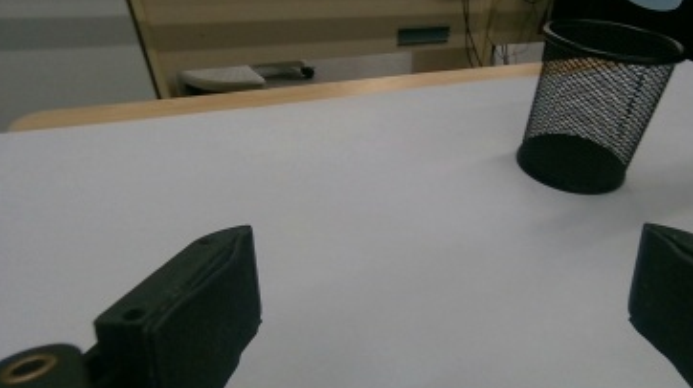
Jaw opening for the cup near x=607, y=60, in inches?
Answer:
It's about 3.0 in across.
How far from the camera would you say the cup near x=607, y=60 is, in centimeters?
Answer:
24.3 cm or so.
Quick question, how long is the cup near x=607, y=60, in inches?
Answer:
close to 5.0 in
